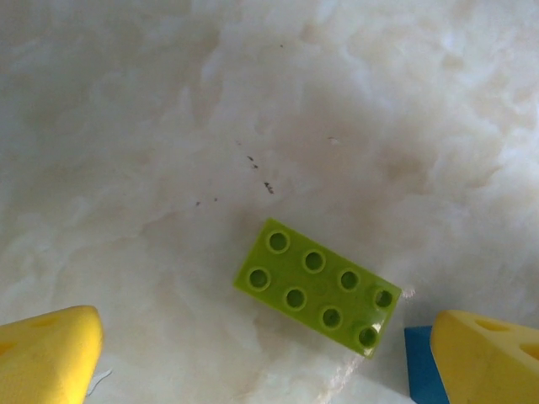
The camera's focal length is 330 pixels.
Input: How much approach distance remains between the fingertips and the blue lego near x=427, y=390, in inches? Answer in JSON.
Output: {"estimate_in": 0.8}
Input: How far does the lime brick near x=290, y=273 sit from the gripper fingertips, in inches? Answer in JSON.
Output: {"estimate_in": 1.6}
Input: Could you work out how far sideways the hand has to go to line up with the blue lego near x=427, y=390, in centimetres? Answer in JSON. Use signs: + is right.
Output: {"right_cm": 6.7}
